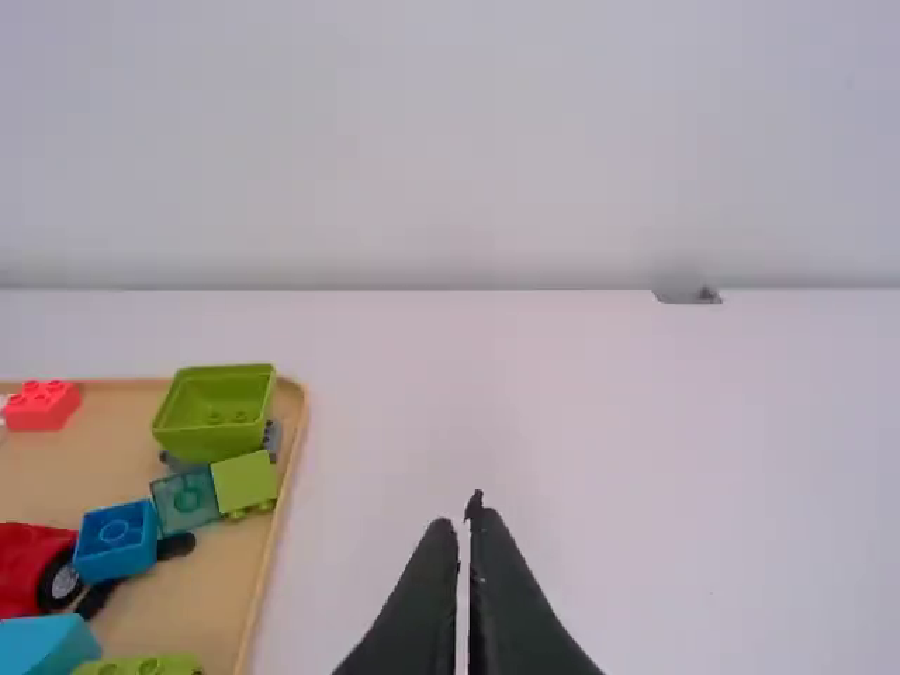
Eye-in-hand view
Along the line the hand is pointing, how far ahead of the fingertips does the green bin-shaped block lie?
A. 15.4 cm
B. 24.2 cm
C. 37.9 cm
B
